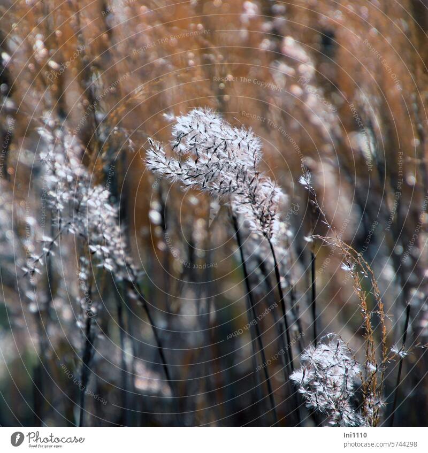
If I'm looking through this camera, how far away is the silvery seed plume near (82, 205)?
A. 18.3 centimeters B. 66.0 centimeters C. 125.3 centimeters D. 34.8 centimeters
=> B
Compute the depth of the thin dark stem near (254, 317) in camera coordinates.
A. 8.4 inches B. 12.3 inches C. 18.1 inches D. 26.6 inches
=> D
